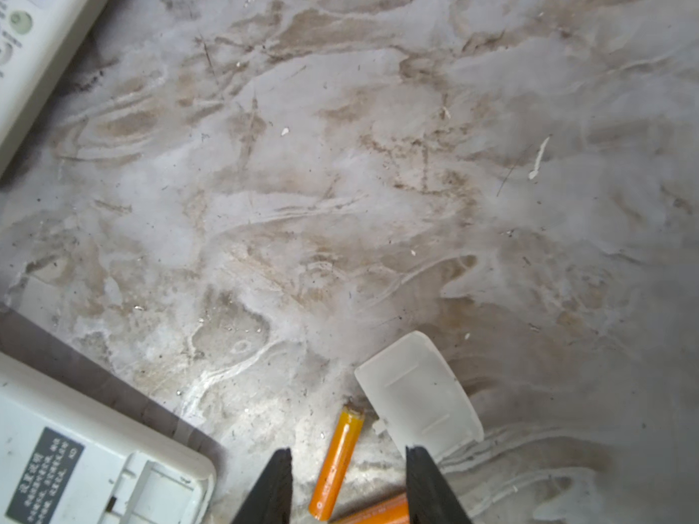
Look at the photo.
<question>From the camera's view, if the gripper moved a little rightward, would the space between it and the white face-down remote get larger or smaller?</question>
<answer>larger</answer>
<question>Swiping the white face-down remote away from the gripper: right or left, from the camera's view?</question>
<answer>left</answer>
